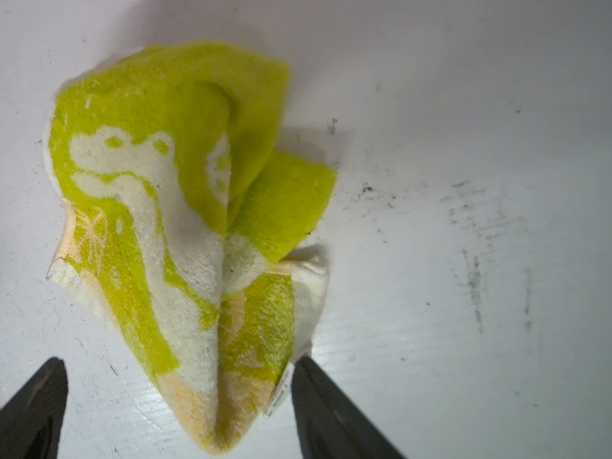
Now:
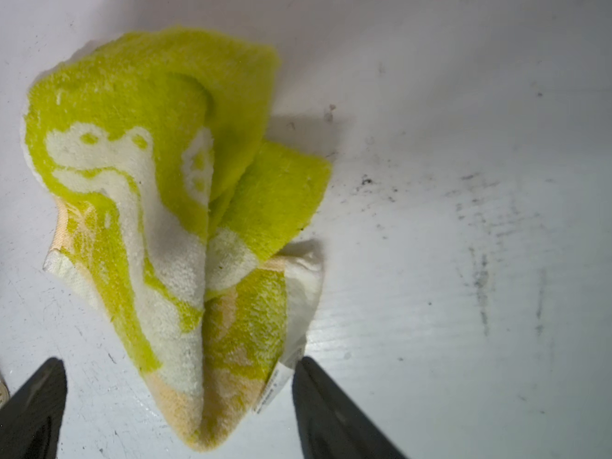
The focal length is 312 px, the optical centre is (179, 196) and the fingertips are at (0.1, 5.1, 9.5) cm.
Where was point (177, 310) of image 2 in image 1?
[197, 308]
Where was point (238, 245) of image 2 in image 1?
[249, 249]
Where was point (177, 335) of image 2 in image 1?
[196, 332]
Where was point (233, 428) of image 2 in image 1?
[245, 431]
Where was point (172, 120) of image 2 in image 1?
[197, 124]
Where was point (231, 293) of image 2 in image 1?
[240, 297]
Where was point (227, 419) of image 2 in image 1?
[239, 421]
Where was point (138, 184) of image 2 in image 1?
[156, 188]
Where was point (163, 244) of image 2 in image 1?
[186, 241]
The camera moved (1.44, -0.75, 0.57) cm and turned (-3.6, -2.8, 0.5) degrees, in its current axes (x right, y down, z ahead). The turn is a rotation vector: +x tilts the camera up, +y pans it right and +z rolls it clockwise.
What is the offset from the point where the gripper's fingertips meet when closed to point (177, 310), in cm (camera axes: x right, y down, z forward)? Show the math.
Match in image 1: (197, 308)
Lens distortion: small
Corrected for the turn = (197, 308) rotated by (3.6, 2.8, -0.5) degrees = (213, 287)
Disparity in x = 213 − 177 = 36 px
Pixels from centre = 213 − 179 = 34 px
Depth = (focal length × move right − pixels from centre × move ahead) ÷ disparity = (312 × 1.44 − 34 × 0.57) ÷ 36 = (449.28 − 19.38) ÷ 36 = 429.9 ÷ 36 = 11.9 cm
Right of the camera ≈ -0.1 cm
Down from the camera ≈ 4.1 cm
From the fingertips = (right, down, depth) − fingertips = (-0.1, 4.1, 11.9) − (0.1, 5.1, 9.5) = (-0.2, -1.0, 2.4) cm
Would closing now pinch that exact spot? no
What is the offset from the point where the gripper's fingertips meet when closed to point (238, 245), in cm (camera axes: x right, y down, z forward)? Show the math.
Match in image 1: (249, 249)
Lens distortion: small
Corrected for the turn = (249, 249) rotated by (3.6, 2.8, -0.5) degrees = (265, 229)
Disparity in x = 265 − 238 = 27 px
Pixels from centre = 265 − 179 = 86 px
Depth = (focal length × move right − pixels from centre × move ahead) ÷ disparity = (312 × 1.44 − 86 × 0.57) ÷ 27 = (449.28 − 49.02) ÷ 27 = 400.26 ÷ 27 = 14.8 cm
Right of the camera = (x − centre x) × depth ÷ focal length = (238 − 179) × 14.8 ÷ 312 = 2.8 cm
Down from the camera = (y − centre y) × depth ÷ focal length = (245 − 196) × 14.8 ÷ 312 = 2.3 cm
From the fingertips = (right, down, depth) − fingertips = (2.8, 2.3, 14.8) − (0.1, 5.1, 9.5) = (2.7, -2.8, 5.3) cm
Would closing now pinch that exact spot? no
